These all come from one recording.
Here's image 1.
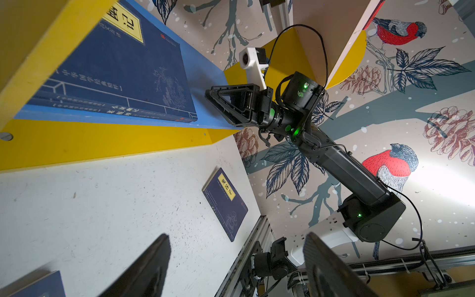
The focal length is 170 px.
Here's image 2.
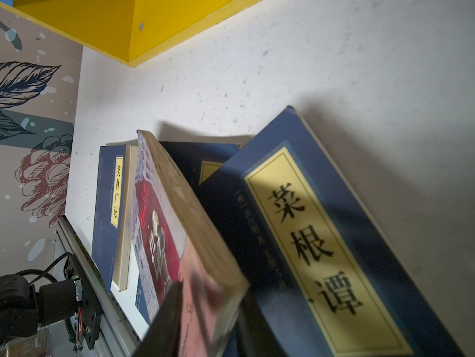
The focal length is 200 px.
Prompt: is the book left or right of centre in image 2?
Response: Right.

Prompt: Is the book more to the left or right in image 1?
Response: Left.

